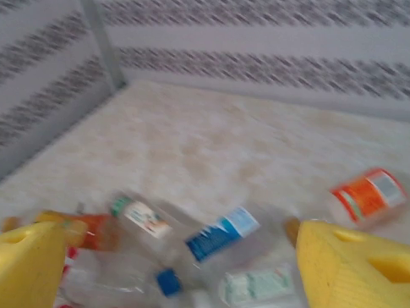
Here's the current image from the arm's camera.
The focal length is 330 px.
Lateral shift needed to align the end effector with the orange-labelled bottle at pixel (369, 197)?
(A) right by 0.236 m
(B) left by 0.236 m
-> A
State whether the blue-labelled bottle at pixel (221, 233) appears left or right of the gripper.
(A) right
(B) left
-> A
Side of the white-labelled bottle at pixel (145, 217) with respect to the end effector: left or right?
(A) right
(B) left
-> B
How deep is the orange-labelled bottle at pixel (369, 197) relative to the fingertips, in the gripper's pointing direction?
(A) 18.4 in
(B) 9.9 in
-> B
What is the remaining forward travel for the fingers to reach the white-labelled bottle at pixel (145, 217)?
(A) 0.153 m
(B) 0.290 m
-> B
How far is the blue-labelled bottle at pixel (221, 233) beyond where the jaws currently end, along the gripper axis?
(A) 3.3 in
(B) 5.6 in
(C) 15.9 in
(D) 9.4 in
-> D
